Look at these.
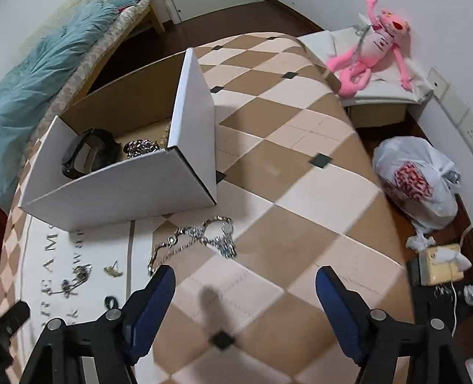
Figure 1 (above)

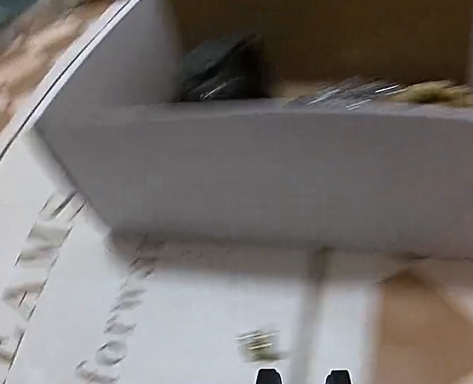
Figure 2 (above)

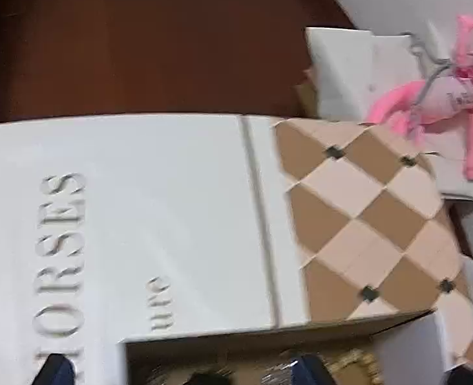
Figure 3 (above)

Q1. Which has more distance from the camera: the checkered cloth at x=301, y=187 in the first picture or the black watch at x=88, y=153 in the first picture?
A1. the black watch

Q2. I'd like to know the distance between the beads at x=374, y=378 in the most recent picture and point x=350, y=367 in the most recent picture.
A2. 1.9 cm

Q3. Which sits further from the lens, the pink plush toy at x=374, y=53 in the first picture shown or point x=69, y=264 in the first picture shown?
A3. the pink plush toy at x=374, y=53 in the first picture shown

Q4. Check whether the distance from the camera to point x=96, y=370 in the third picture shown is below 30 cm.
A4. yes

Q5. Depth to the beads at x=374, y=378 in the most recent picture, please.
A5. 23.4 cm

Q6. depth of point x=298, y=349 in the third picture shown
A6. 23.4 cm

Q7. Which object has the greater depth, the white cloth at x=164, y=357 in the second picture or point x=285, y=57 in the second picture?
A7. point x=285, y=57 in the second picture

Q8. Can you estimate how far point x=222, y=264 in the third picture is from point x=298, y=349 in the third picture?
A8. 7.4 cm

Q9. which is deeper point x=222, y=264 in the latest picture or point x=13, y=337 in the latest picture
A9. point x=222, y=264 in the latest picture

